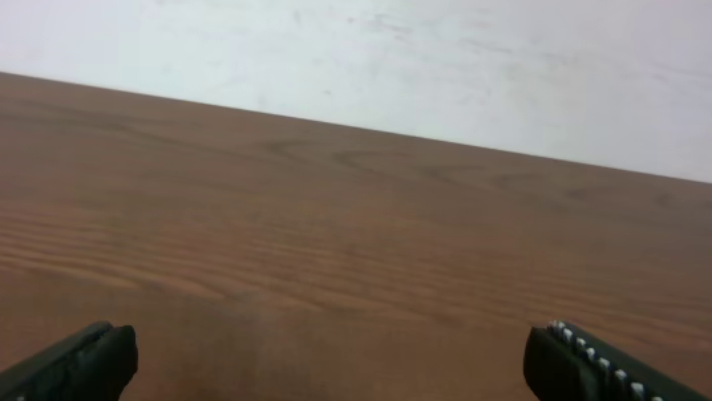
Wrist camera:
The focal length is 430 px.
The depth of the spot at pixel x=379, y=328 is 0.323m.
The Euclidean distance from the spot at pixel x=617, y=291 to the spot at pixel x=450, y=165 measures 0.240m.
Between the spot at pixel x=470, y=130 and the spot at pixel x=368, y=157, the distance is 0.173m.
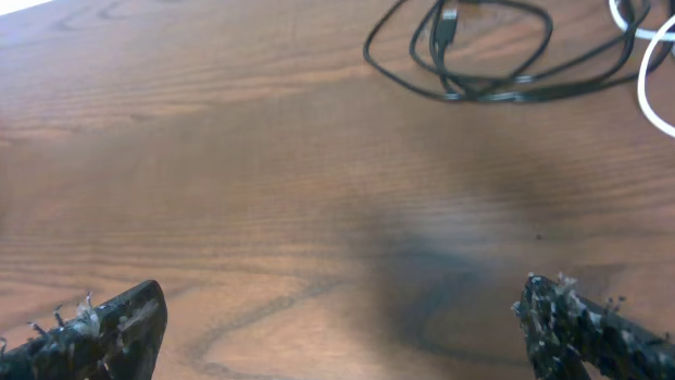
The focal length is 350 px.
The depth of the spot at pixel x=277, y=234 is 0.256m.
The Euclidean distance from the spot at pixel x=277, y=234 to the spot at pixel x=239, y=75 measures 0.193m.
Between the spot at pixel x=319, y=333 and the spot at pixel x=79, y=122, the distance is 0.372m.
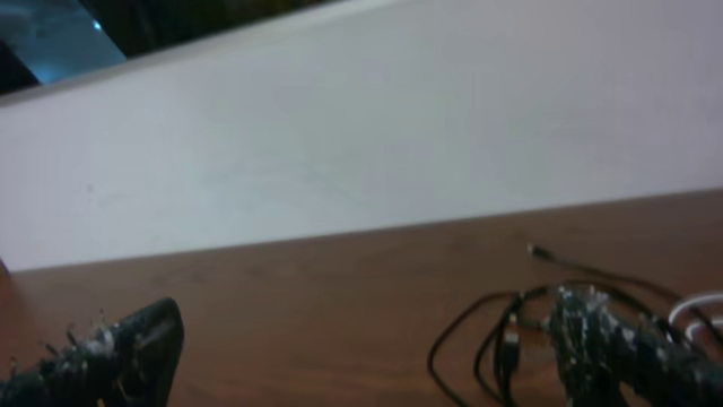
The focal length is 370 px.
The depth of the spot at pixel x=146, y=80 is 0.629m.
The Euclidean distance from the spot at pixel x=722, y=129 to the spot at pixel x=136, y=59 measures 0.945m.
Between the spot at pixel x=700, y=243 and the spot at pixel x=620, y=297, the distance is 0.152m.
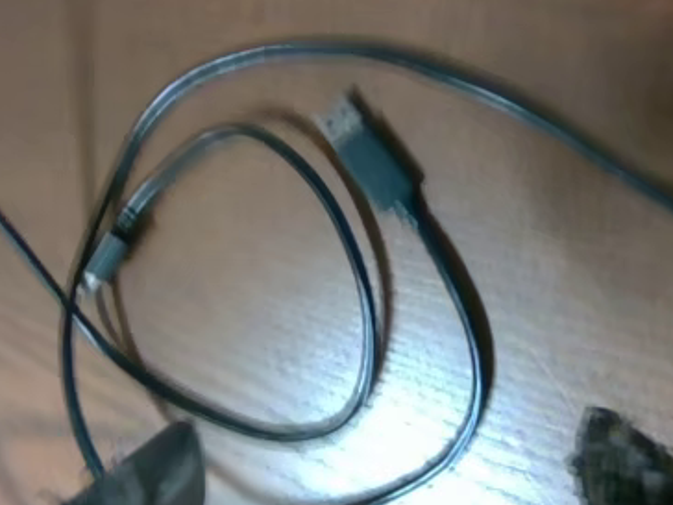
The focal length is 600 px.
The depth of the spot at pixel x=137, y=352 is 0.239m.
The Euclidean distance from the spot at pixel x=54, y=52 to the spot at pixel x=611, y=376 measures 0.236m.
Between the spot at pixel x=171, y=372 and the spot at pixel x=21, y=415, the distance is 0.085m.
